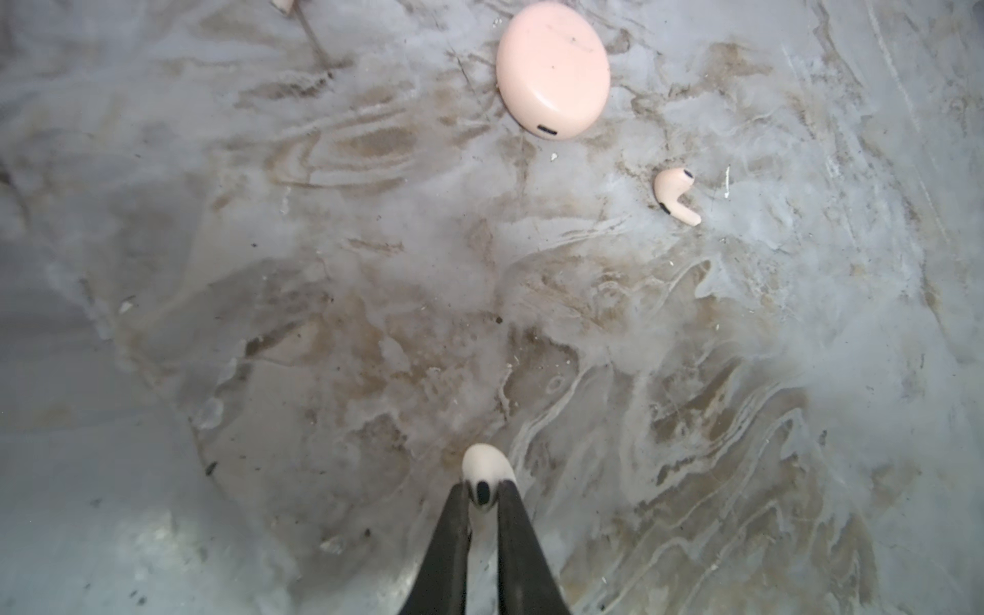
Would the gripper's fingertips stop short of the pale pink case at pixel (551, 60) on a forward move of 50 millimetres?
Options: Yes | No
Yes

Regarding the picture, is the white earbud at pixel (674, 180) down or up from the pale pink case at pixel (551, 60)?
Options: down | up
down

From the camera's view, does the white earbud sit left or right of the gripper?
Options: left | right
right

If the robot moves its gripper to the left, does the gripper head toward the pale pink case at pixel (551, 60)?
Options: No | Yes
No

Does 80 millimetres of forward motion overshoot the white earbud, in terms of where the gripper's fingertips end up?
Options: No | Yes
No

